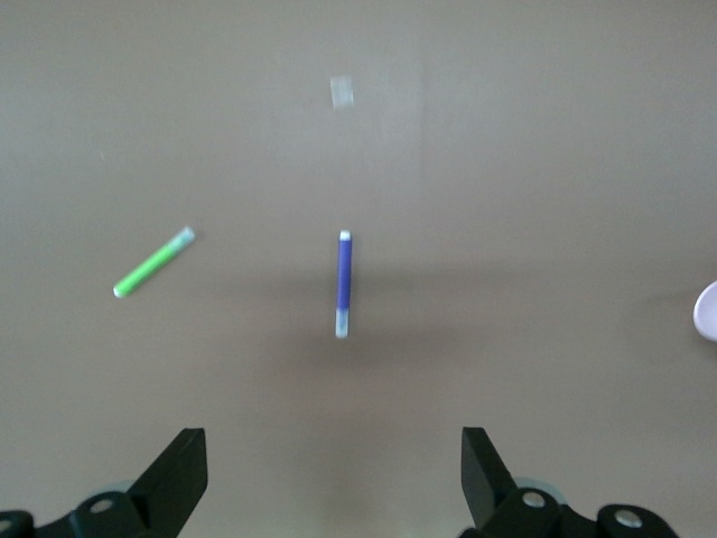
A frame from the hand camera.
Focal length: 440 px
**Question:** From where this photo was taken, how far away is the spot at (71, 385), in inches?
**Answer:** approximately 23.4 inches

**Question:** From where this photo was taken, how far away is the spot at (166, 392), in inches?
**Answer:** approximately 23.3 inches

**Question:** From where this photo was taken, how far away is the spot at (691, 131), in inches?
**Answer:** approximately 19.4 inches

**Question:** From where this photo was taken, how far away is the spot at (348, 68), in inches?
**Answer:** approximately 19.5 inches

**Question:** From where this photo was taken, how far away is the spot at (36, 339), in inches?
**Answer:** approximately 22.9 inches

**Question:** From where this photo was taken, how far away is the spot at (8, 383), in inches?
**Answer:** approximately 23.6 inches

